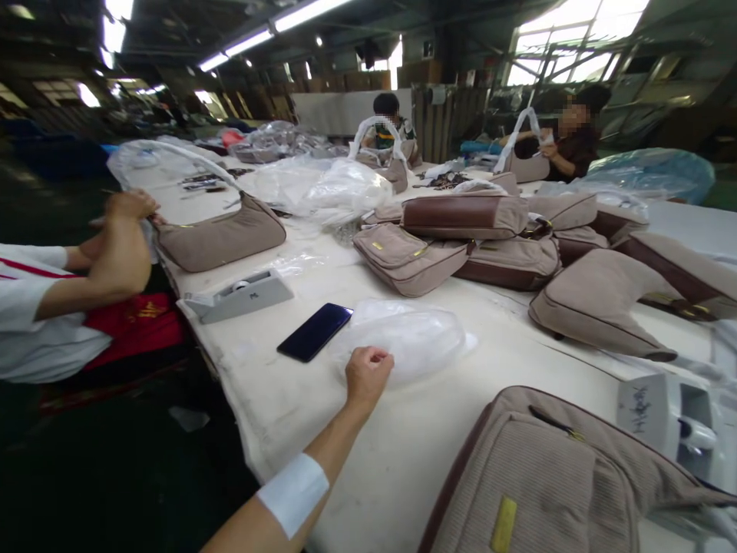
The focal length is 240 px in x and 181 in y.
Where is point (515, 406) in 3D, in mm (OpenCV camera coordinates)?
(190, 222, 288)

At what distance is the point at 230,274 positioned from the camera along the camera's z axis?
824 mm

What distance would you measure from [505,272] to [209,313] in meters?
0.728

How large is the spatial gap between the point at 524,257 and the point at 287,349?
60.2 cm

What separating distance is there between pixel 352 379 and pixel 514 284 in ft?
1.538

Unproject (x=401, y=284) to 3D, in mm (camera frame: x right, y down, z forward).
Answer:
(76, 23, 529)

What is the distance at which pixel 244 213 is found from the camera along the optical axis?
0.812 m

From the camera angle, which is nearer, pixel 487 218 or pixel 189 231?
pixel 487 218

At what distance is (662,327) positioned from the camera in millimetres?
464

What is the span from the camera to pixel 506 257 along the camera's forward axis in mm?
540

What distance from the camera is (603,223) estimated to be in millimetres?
641

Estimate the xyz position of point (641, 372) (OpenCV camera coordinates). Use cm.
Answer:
(50.7, 23.6, 37.9)

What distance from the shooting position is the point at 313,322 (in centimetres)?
60.1

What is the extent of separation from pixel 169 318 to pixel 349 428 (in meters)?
0.814

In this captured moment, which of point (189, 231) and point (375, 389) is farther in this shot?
point (189, 231)

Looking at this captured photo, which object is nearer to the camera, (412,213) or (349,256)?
(412,213)

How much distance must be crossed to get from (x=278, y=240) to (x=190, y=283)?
1.019 ft

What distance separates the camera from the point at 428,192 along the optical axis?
4.099 feet

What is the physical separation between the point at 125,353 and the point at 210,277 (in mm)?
320

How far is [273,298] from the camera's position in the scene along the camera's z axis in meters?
0.656

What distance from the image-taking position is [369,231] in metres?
0.692

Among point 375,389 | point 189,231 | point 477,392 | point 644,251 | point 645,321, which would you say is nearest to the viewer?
point 375,389

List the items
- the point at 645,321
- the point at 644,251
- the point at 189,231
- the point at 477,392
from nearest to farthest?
the point at 477,392, the point at 645,321, the point at 644,251, the point at 189,231
